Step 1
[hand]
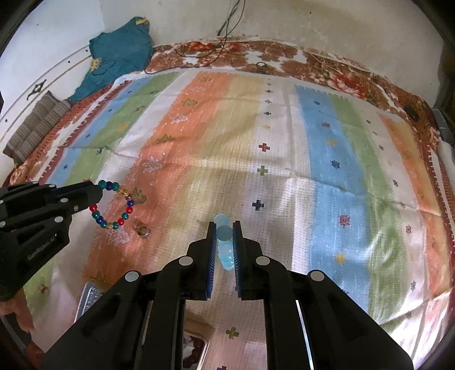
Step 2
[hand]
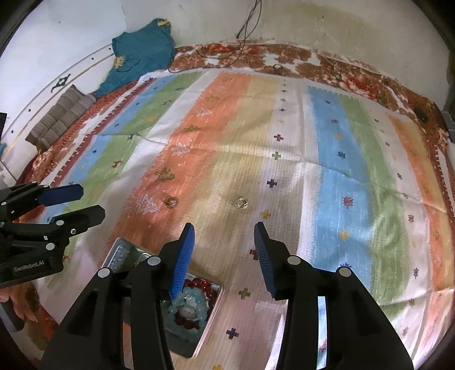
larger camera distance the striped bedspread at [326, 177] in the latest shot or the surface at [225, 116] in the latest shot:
surface at [225, 116] in the latest shot
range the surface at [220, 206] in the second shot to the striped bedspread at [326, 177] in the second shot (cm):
19
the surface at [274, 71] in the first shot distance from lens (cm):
52
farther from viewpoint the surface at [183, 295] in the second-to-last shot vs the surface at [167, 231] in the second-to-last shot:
surface at [167, 231] in the second-to-last shot
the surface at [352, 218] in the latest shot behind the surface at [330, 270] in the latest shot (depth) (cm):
4
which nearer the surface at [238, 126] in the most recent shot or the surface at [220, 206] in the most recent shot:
surface at [220, 206] in the most recent shot
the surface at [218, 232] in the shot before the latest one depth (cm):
12
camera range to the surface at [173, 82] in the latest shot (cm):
55
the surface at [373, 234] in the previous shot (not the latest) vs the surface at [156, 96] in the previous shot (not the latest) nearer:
surface at [373, 234] in the previous shot (not the latest)
